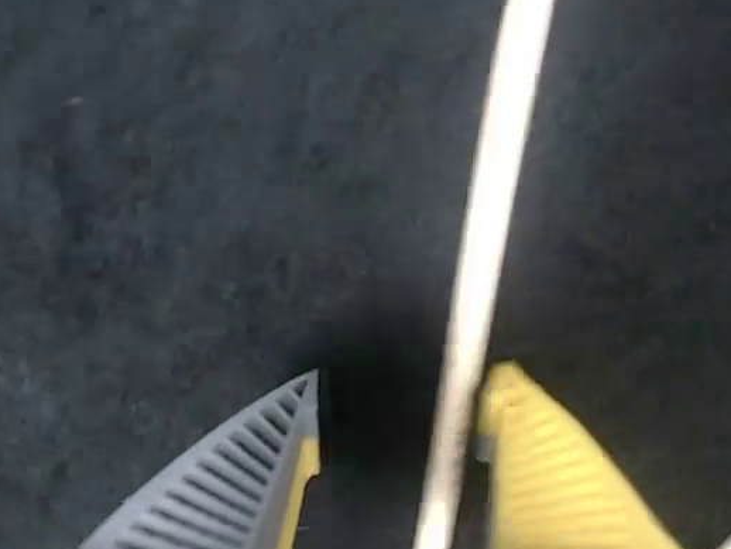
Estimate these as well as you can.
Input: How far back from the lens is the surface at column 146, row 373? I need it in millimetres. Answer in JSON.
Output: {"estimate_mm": 139}
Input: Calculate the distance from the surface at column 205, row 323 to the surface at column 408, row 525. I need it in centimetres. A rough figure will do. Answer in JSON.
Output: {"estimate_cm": 7}
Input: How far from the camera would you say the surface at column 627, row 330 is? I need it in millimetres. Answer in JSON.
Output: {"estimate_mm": 132}
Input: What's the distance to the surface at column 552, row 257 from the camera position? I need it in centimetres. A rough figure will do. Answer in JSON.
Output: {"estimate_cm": 13}
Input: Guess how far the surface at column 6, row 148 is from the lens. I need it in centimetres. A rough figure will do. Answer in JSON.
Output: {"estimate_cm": 12}
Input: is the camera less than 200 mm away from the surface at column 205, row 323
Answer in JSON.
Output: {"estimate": true}
